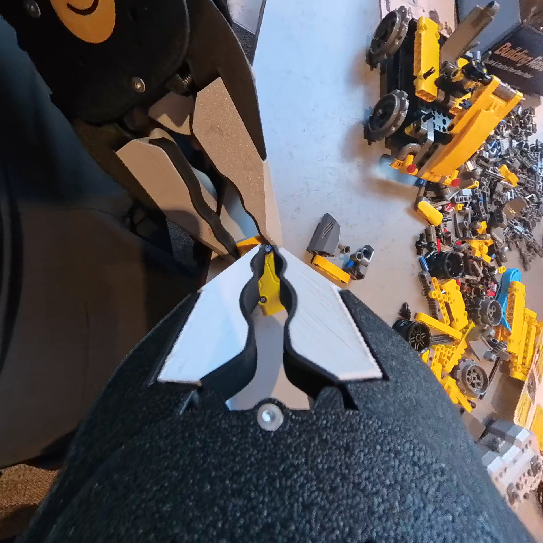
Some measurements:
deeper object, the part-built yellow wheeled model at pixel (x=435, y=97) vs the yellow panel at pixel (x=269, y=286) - the part-built yellow wheeled model
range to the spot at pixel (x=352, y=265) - 20 cm
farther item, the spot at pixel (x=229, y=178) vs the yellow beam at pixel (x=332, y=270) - the yellow beam at pixel (x=332, y=270)
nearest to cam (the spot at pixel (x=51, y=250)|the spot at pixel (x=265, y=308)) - the spot at pixel (x=265, y=308)
